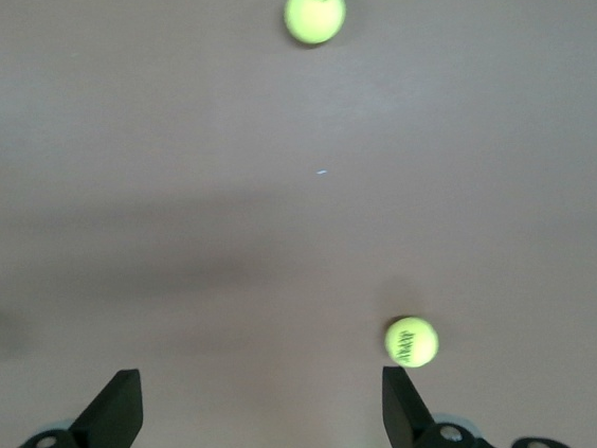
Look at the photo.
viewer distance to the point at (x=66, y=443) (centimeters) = 10.2
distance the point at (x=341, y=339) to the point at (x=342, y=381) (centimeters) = 7.3
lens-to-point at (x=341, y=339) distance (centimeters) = 62.4
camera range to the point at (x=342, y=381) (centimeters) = 64.0
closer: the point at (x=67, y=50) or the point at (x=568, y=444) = point at (x=67, y=50)
